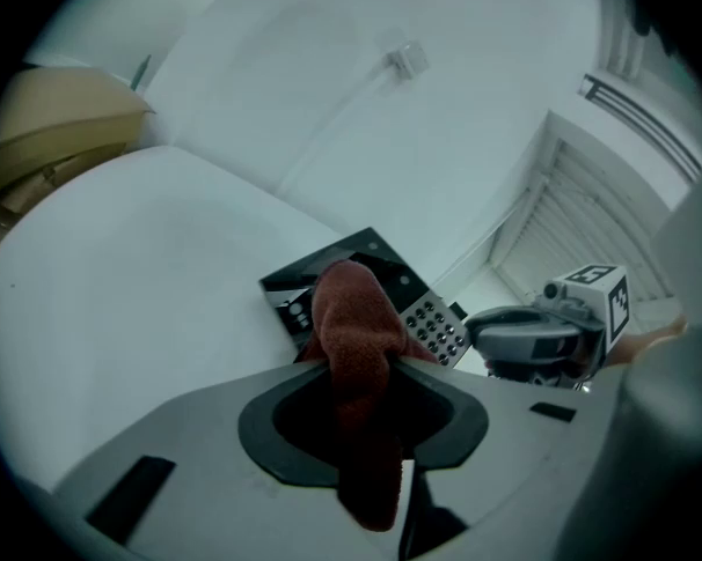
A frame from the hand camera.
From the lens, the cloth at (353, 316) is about 10 cm away.
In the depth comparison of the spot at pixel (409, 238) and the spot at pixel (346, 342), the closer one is the spot at pixel (346, 342).
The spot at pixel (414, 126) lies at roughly 40 cm from the camera.
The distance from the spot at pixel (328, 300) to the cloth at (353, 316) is 2 cm.
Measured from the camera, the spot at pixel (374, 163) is 46 cm away.
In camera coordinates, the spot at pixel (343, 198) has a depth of 51 cm.
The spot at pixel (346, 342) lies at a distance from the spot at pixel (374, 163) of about 53 cm.
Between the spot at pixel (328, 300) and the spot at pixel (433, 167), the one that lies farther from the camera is the spot at pixel (433, 167).
